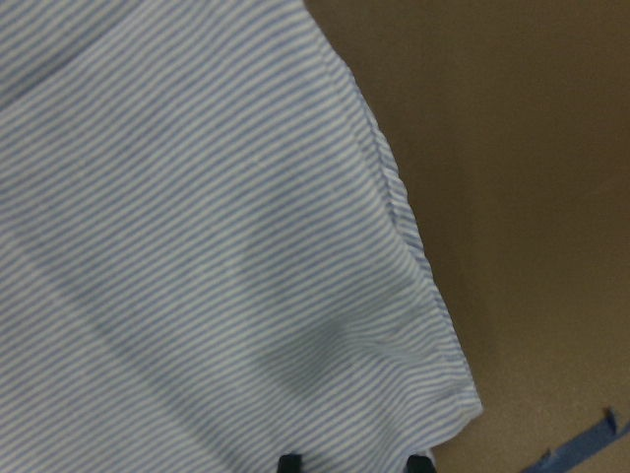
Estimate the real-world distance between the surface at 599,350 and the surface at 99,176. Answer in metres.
0.176 m.
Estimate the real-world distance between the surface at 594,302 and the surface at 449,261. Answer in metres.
0.056 m.
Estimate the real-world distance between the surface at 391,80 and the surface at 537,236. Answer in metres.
0.073 m.
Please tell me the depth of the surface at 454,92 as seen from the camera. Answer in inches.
5.8 in.
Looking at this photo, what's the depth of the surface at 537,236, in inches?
6.1 in.
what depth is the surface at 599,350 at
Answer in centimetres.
16.1 cm.
